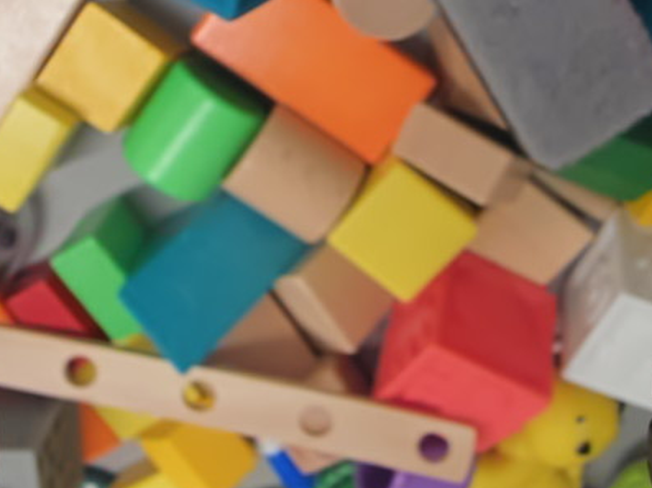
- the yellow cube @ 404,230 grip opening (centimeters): 4.5
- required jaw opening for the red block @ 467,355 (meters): 0.077
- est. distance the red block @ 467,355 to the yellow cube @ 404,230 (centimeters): 5.4
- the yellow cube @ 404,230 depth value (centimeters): 33.2
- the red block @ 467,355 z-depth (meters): 0.320
